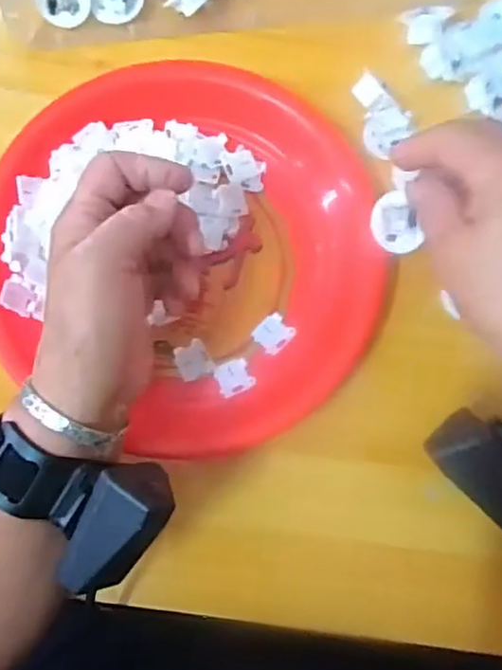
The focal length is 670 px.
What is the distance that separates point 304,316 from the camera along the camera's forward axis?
406 millimetres

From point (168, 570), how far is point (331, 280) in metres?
0.195

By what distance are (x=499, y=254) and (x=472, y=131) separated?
0.060m

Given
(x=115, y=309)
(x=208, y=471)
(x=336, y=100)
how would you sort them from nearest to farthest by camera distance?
(x=115, y=309), (x=208, y=471), (x=336, y=100)

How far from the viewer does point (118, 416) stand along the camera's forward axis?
31.7 cm

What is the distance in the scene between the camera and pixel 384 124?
426 millimetres

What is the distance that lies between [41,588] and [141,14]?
0.345m

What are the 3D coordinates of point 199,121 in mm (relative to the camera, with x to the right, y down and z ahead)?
(-32, -131, 424)

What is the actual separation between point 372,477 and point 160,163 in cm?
21.5

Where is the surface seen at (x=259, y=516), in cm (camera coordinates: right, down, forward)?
(0.5, 10.8, 39.4)

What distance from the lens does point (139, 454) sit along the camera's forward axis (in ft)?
1.242

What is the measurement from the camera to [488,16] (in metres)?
0.446

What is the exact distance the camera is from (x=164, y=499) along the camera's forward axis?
29.3 centimetres

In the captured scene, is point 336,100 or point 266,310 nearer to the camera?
point 266,310

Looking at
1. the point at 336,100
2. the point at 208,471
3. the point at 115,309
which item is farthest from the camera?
the point at 336,100

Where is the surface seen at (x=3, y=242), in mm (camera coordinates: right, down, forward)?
(-141, -52, 383)

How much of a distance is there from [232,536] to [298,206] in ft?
0.669

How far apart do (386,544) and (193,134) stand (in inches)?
10.81

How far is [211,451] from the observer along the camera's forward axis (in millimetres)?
387

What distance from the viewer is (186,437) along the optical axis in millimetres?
386

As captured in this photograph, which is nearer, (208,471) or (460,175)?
(460,175)

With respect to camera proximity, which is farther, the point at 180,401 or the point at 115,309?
the point at 180,401

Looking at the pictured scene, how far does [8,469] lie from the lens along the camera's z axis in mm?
297
